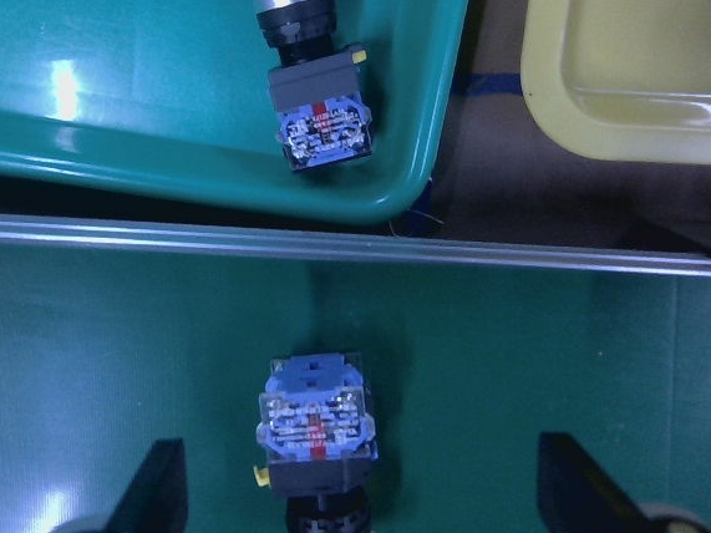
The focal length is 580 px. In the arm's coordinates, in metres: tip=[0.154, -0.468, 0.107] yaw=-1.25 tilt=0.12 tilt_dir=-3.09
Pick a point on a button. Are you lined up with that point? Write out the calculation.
Button: pixel (318, 420)
Where the gripper would land: (354, 407)
Gap right in the image ≈ -0.012 m
Gap up in the image ≈ -0.003 m
Image right, in the arm's axes = (cos(yaw), sin(yaw)) = (cos(-1.25), sin(-1.25)) = (0.315, -0.949)
Image up, in the arm's axes = (-sin(yaw), cos(yaw)) = (0.949, 0.315)
Move = gap right · image right + gap up · image up = -0.012 · (0.315, -0.949) + (-0.003) · (0.949, 0.315) = (-0.007, 0.010) m
Goal = tip + move = (0.154, -0.468) + (-0.007, 0.010) = (0.147, -0.458) m
Distance to move = √((-0.007)² + 0.010²) = 0.012 m
Lined up (within 0.02 m)? 0.012 < 0.02, so yes
